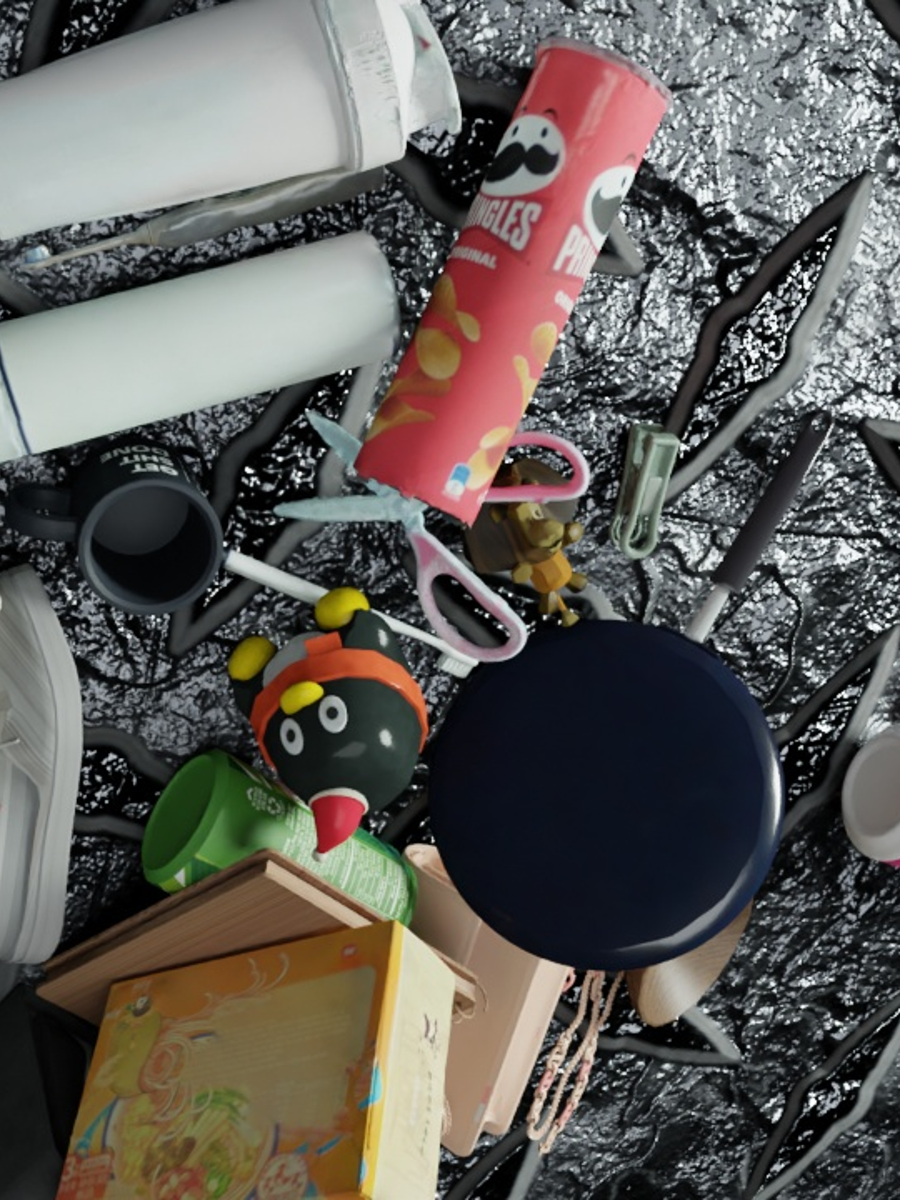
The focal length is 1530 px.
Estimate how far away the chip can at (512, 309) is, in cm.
76.0
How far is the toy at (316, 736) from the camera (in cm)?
82.8
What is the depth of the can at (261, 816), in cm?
87.1
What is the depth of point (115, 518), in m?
0.74
